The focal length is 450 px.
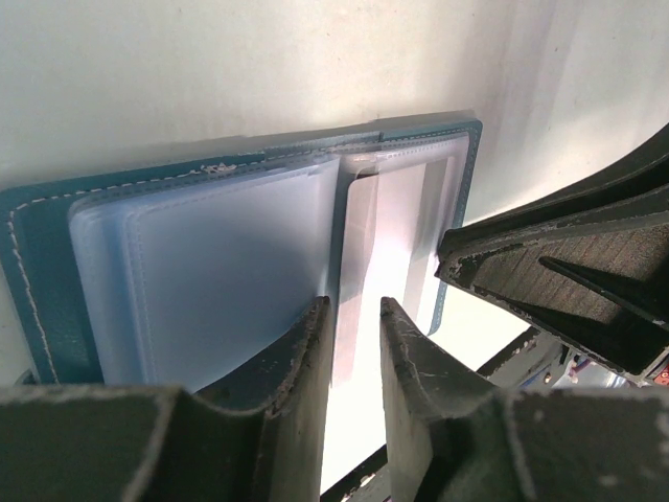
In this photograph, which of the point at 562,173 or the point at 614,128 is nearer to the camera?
the point at 562,173

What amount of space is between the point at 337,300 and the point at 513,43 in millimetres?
125

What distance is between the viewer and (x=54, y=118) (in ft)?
0.283

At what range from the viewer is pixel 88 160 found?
9.3cm

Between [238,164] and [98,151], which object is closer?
[98,151]

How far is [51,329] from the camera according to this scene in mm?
95

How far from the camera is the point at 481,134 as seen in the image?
18.5cm

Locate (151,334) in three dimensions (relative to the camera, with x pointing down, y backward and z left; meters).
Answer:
(0.020, -0.109, 0.043)

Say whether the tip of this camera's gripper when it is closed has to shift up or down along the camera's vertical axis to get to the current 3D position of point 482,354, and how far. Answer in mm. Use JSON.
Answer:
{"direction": "down", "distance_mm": 51}

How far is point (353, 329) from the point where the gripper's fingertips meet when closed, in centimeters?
2.5

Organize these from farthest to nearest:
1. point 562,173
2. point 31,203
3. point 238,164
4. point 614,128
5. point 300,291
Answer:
point 614,128 > point 562,173 > point 300,291 > point 238,164 > point 31,203

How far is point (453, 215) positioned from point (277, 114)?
9.4 cm

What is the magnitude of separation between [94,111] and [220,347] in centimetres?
6.7

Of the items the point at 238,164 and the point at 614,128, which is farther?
the point at 614,128

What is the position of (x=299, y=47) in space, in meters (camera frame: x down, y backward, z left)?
(-0.051, -0.114, 0.009)

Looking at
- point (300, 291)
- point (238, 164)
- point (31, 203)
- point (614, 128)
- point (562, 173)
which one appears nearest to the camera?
point (31, 203)

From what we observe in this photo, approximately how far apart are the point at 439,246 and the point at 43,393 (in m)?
0.164

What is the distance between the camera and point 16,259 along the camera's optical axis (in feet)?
0.288

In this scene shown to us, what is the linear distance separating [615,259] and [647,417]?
0.144m

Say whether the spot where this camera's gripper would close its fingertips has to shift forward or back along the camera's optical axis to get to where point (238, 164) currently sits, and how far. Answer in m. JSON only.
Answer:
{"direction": "back", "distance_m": 0.035}

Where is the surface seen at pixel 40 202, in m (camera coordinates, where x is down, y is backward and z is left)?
(-0.009, -0.086, 0.055)

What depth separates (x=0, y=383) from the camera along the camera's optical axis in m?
0.098

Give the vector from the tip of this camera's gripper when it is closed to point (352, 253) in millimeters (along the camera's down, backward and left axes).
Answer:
(-17, -2, 0)

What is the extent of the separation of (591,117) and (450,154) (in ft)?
0.504

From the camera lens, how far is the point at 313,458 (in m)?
0.093

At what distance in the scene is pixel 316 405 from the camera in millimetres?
99

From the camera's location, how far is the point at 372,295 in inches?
6.67
